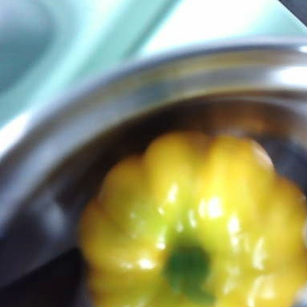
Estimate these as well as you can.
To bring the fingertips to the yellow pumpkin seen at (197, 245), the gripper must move 0 cm left, 2 cm up and 2 cm back.
